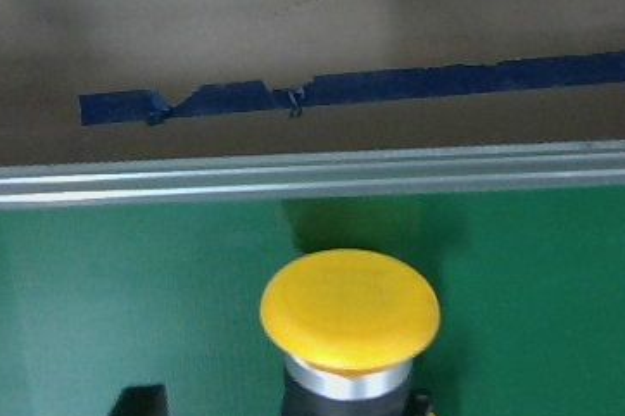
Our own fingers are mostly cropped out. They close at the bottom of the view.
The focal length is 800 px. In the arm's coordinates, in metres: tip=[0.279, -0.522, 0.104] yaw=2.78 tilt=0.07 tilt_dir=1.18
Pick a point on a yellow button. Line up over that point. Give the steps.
Yellow button: pixel (349, 311)
Going straight down, the gripper lands at: (398, 339)
Offset right in the image ≈ -0.012 m
Offset up in the image ≈ 0.005 m
Image right, in the arm's axes = (cos(yaw), sin(yaw)) = (cos(2.78), sin(2.78)) = (-0.935, 0.354)
Image up, in the arm's axes = (-sin(yaw), cos(yaw)) = (-0.354, -0.935)
Move = offset right × image right + offset up × image up = -0.012 × (-0.935, 0.354) + 0.005 × (-0.354, -0.935) = (0.009, -0.009) m
New position = tip + move = (0.279, -0.522) + (0.009, -0.009) = (0.288, -0.531) m
Distance to move = √(0.009² + (-0.009)²) = 0.013 m
Already lined up (within 0.02 m)? 0.013 < 0.02, so yes
